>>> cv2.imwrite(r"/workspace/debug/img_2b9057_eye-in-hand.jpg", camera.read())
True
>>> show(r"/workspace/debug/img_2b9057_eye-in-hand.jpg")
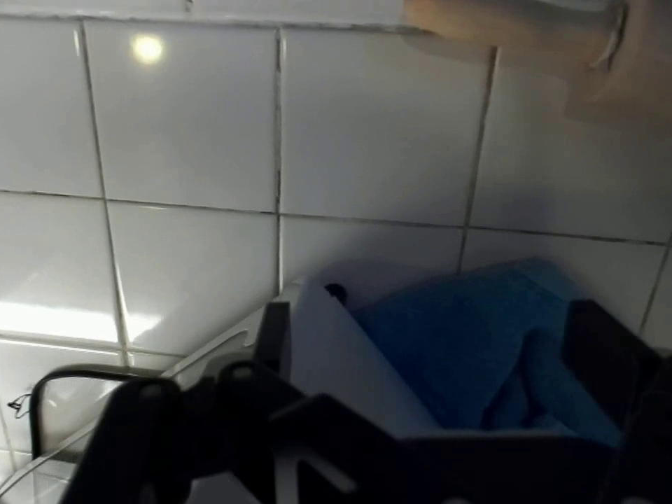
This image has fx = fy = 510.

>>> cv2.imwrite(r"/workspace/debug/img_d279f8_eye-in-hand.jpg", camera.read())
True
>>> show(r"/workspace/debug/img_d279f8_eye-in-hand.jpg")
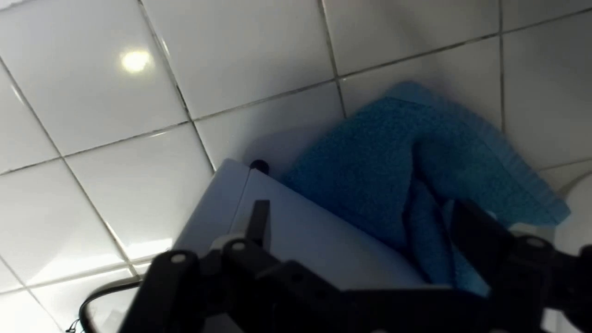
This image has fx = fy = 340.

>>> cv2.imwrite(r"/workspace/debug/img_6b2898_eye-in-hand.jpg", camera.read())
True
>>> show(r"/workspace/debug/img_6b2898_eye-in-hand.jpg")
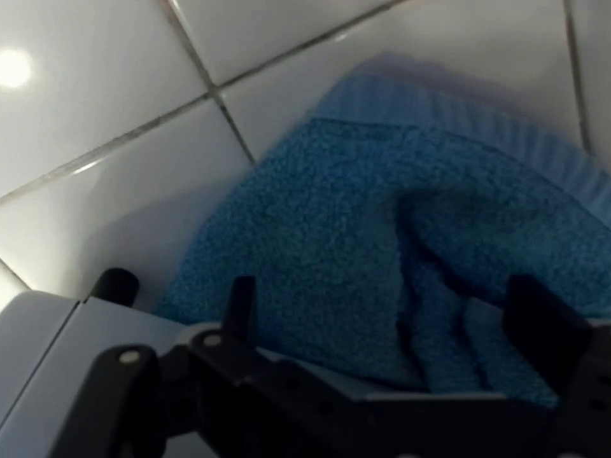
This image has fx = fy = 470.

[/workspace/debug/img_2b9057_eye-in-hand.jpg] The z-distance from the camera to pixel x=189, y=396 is 4.5 inches.
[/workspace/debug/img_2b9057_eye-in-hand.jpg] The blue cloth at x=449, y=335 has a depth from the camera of 12.0 inches.
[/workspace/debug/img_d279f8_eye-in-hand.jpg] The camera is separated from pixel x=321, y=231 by 8.9 inches.
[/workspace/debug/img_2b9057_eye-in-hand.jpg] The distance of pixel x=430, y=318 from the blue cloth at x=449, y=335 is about 0.6 inches.
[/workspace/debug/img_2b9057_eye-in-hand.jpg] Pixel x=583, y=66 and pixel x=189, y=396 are 8.7 inches apart.
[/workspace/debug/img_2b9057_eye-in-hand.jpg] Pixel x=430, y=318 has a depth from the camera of 12.0 inches.
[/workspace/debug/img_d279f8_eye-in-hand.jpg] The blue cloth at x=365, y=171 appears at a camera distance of 9.7 inches.
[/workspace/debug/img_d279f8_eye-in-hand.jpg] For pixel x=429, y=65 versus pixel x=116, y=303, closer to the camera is pixel x=429, y=65.
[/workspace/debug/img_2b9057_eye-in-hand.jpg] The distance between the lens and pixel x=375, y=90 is 10.9 inches.
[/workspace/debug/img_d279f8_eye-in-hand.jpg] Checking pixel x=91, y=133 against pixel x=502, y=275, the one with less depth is pixel x=502, y=275.
